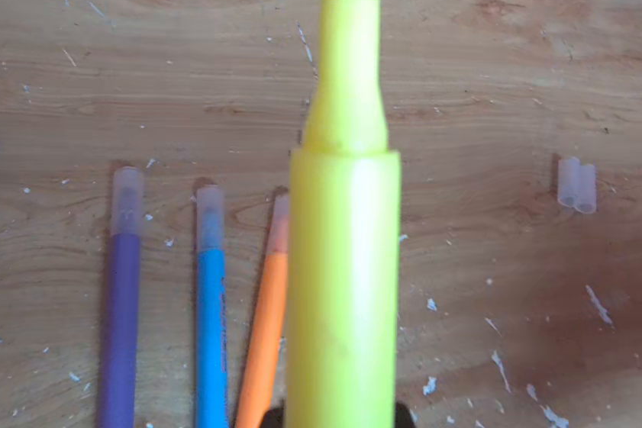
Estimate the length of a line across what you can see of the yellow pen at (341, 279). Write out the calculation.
Real size ≈ 1.4 cm
Edges: (289, 278), (396, 281)
Size in pixels = √((396 - 289)² + (281 - 278)²) = 107 px
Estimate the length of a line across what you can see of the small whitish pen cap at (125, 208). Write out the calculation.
Real size ≈ 3.6 cm
Edges: (124, 234), (129, 166)
Size in pixels = √((129 - 124)² + (234 - 166)²) = 68 px
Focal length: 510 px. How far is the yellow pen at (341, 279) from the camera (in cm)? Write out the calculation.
Distance = focal length · real size / size in pixels = 510 · 1.4 / 107 = 6.7 cm
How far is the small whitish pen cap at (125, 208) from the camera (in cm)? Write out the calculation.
Distance = focal length · real size / size in pixels = 510 · 3.6 / 68 = 27.0 cm
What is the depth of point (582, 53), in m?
0.505
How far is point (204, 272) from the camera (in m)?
0.275
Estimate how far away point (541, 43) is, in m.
0.491
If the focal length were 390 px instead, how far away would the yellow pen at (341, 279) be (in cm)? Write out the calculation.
Distance = focal length · real size / size in pixels = 390 · 1.4 / 107 = 5.1 cm
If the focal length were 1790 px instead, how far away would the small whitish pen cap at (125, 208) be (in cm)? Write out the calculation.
Distance = focal length · real size / size in pixels = 1790 · 3.6 / 68 = 94.8 cm
